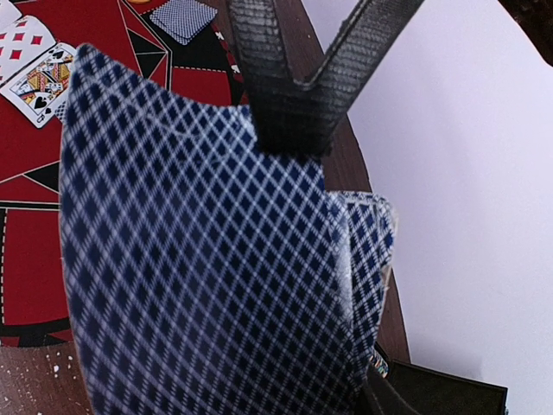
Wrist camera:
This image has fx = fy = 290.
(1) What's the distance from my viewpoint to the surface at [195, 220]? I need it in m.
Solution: 0.055
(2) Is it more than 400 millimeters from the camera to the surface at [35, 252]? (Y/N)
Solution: N
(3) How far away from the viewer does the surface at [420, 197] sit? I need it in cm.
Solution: 46.6
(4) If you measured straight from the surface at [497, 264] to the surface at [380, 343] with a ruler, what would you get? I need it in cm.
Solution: 23.3
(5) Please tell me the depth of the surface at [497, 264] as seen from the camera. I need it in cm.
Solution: 37.8
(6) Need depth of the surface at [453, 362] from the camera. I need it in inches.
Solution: 17.0
